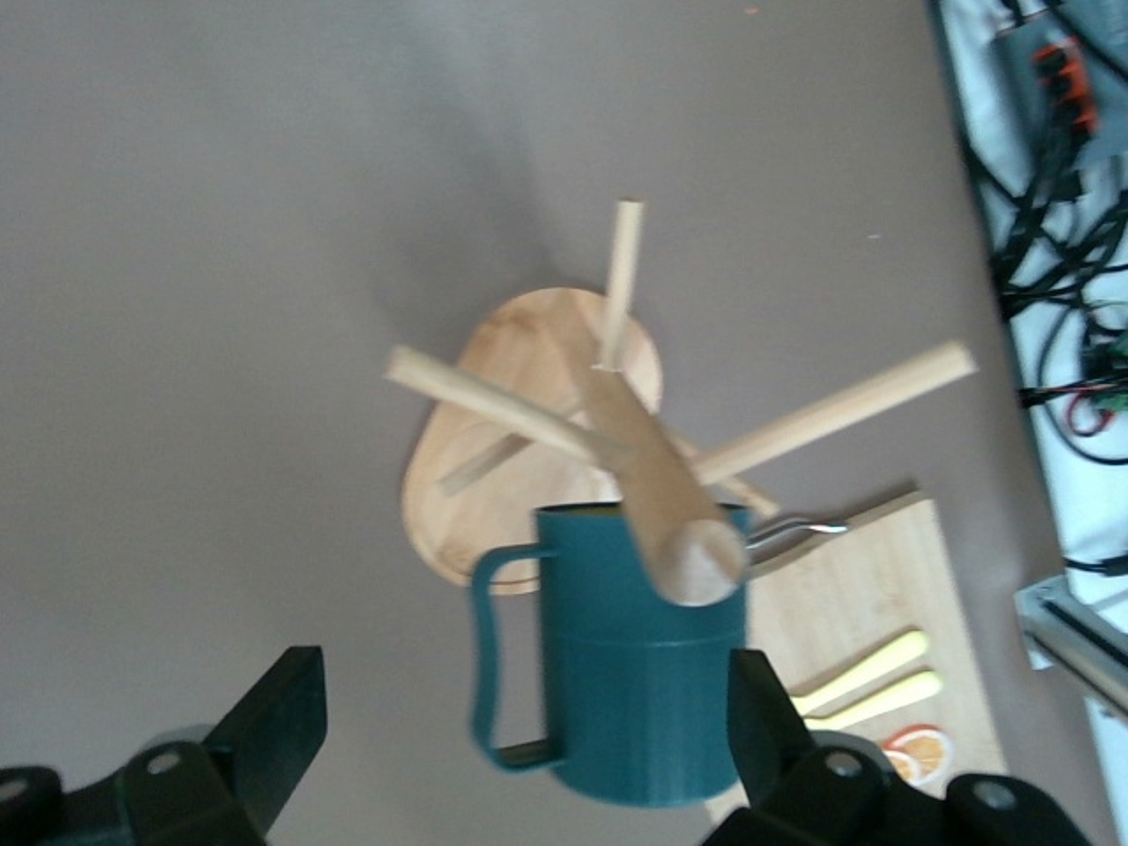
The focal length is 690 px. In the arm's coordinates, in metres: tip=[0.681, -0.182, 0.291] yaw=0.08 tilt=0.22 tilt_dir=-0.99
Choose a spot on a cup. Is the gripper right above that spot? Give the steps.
Cup: pixel (642, 690)
Spot straight below the gripper: (516, 554)
Gap right in the picture ≈ 0.038 m
Gap up in the picture ≈ -0.037 m
Picture right, in the arm's axes = (cos(yaw), sin(yaw)) = (cos(0.08), sin(0.08)) = (0.997, 0.080)
Picture up, in the arm's axes = (-sin(yaw), cos(yaw)) = (-0.080, 0.997)
Move = gap right * picture right + gap up * picture up = 0.038 * (0.997, 0.080) + (-0.037) * (-0.080, 0.997) = (0.041, -0.034) m
Target = tip + move = (0.681, -0.182) + (0.041, -0.034) = (0.722, -0.216) m
Distance to move = sqrt(0.041^2 + (-0.034)^2) = 0.053 m
Lined up (within 0.02 m)? 0.053 >= 0.02, so no
